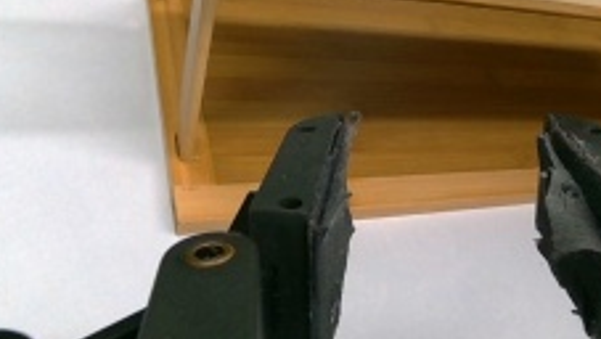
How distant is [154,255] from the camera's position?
0.256m

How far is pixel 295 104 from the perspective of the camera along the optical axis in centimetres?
33.4

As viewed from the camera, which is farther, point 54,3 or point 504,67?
point 504,67

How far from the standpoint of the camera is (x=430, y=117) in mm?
354

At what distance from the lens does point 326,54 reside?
37.4 centimetres

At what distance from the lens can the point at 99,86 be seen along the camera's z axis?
0.318 m

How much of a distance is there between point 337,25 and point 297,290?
34.4 centimetres

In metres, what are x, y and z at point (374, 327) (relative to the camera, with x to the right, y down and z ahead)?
(0.033, 0.068, 0.253)

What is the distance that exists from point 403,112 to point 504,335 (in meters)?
0.147

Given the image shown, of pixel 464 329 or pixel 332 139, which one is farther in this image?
pixel 464 329

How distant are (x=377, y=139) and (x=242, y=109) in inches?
3.03

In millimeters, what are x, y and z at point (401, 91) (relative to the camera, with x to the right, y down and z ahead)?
(65, -50, 365)

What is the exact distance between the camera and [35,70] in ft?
1.036

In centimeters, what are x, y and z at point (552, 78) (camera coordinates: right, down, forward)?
(19.7, -7.1, 42.3)

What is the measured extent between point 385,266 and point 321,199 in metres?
0.201

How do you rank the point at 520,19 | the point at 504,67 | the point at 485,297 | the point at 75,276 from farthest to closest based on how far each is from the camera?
the point at 520,19
the point at 504,67
the point at 485,297
the point at 75,276

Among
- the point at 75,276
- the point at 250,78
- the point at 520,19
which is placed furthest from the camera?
the point at 520,19

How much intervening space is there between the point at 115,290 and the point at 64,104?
0.109 m

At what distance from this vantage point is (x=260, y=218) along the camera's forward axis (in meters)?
0.077

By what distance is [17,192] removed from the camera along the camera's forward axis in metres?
0.264

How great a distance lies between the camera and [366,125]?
0.335 metres

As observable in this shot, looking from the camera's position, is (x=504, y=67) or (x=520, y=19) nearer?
(x=504, y=67)
